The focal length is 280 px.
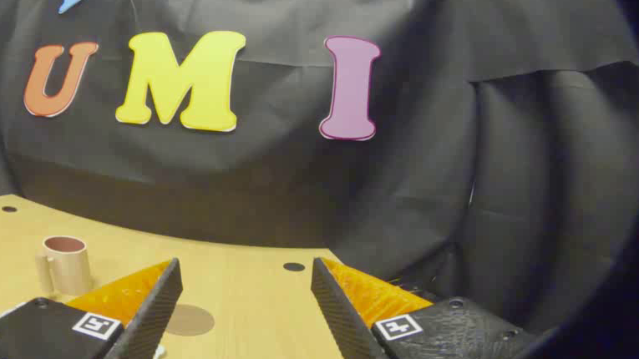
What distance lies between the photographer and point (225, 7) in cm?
62.6

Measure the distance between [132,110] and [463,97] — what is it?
940mm

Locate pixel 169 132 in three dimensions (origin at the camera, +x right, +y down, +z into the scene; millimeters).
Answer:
(-384, -140, 632)

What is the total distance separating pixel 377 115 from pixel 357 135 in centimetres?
9.1

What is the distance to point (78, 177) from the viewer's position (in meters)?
0.571

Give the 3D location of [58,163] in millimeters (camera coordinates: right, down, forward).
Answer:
(-762, -40, 547)

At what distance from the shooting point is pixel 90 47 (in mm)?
535

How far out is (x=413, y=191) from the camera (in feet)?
2.438

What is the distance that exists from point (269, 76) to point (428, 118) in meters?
0.455

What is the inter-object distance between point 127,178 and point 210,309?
48.1 cm

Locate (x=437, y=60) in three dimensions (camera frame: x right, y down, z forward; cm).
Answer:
(37.2, -37.3, 69.3)

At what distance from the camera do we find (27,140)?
1.638ft

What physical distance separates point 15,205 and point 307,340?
95.7cm

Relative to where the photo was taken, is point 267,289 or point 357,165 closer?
point 267,289

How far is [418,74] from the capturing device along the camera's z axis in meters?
0.726

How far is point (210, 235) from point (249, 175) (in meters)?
0.220

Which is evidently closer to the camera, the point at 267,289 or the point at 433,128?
the point at 267,289

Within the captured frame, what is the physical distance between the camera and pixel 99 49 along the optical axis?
54.8 cm

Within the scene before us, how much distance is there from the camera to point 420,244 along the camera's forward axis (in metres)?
0.749

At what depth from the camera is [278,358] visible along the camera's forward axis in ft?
0.997
